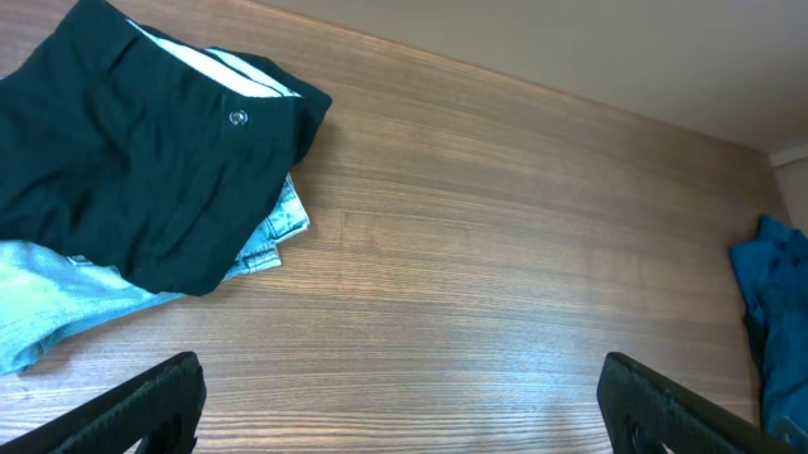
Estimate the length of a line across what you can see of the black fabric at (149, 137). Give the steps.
Real size ≈ 18.9 cm
Opposite edges: (104, 264), (177, 59)
Size in pixels = √((177 - 104)² + (264 - 59)²) = 218 px
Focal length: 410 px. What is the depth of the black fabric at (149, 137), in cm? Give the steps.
Depth = focal length × real size / size in pixels = 410 × 18.9 / 218 = 35.5 cm
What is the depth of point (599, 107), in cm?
73.1
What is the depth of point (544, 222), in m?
0.600
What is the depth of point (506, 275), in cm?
54.6
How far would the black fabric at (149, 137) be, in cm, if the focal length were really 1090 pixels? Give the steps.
Depth = focal length × real size / size in pixels = 1090 × 18.9 / 218 = 94.5 cm
